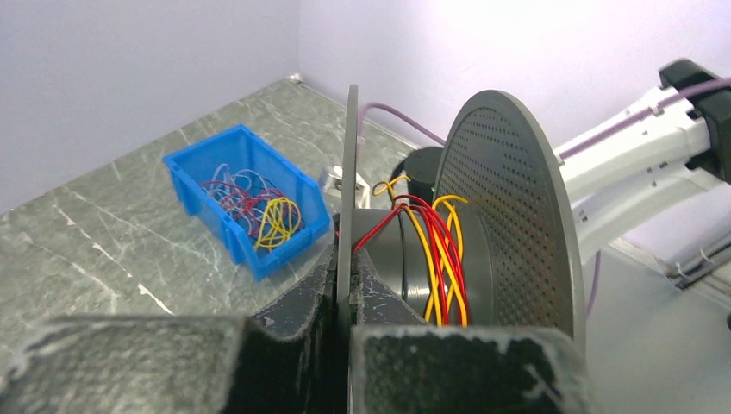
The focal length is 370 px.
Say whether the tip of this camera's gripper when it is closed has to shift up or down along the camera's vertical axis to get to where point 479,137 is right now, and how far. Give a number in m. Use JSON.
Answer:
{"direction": "up", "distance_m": 0.051}

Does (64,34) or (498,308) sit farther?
(64,34)

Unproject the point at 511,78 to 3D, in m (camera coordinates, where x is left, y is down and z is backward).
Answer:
(-0.287, -0.254, -0.722)

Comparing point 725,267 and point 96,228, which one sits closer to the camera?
point 96,228

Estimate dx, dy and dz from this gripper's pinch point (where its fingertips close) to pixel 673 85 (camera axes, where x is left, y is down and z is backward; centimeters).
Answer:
(-30.7, -13.7, -20.8)

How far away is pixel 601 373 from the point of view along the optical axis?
1.873 feet

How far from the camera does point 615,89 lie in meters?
0.64

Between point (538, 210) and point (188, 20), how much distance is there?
78.5 cm

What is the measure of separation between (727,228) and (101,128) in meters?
1.13

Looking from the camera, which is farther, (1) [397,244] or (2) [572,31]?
(2) [572,31]

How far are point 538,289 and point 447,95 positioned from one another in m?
0.76

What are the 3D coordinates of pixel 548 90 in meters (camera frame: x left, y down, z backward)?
(-0.346, -0.222, -0.694)

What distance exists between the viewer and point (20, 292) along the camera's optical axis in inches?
20.71

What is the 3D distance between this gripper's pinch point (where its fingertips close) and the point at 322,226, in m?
0.47

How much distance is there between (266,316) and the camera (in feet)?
0.26

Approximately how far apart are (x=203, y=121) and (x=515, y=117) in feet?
2.71

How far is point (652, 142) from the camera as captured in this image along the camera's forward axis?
353mm

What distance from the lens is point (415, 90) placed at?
85.9 cm

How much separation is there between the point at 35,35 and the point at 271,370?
2.364 ft

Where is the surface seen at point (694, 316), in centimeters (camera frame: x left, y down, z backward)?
(-60.1, 19.6, -67.0)

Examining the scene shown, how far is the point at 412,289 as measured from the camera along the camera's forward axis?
0.507 feet

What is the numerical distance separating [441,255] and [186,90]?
789 mm

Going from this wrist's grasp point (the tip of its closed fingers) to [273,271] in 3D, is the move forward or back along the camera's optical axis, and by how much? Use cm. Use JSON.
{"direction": "forward", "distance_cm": 43.3}

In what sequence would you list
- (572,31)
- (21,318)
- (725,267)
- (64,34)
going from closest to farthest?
1. (21,318)
2. (64,34)
3. (572,31)
4. (725,267)

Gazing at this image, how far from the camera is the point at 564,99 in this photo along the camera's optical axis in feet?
2.26

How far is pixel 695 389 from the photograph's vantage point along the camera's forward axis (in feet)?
1.90

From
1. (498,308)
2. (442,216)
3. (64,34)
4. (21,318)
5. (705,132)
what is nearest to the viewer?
(498,308)
